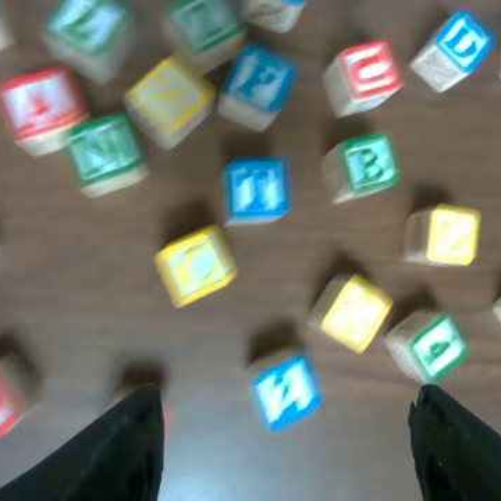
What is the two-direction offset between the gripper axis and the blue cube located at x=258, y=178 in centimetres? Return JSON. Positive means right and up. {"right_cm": -1.4, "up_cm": 0.1}
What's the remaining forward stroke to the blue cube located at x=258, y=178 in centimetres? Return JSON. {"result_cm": 16.2}
